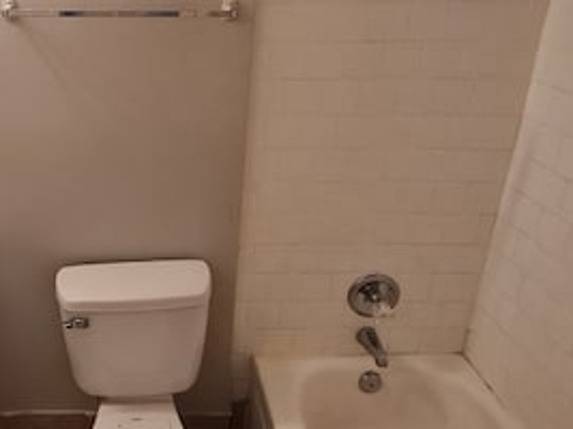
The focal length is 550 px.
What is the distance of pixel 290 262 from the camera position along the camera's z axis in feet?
5.79

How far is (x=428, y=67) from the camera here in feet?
5.21

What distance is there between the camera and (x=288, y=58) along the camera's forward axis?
148 centimetres

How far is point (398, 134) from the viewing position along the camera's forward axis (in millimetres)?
1655

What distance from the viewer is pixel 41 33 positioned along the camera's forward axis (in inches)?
48.9

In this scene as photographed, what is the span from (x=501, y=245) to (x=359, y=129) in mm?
552

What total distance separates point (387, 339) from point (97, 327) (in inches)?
37.2

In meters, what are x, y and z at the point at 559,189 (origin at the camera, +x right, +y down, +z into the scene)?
(0.65, -0.09, 1.63)

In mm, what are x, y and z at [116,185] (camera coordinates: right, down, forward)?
(-480, -80, 1495)

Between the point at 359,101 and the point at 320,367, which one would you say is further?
the point at 320,367

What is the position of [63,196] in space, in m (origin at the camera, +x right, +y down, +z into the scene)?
(-0.63, -0.05, 1.47)

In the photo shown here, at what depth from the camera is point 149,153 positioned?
4.84 feet

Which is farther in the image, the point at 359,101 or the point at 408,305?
the point at 408,305

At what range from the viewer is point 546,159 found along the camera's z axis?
1.66m

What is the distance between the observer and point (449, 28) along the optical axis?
155 centimetres

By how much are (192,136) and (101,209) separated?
34 cm

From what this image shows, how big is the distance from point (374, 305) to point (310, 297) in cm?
19

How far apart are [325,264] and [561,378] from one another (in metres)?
0.61

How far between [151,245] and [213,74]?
542 mm

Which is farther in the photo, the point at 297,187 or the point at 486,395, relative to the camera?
the point at 486,395

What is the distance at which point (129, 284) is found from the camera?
151 centimetres
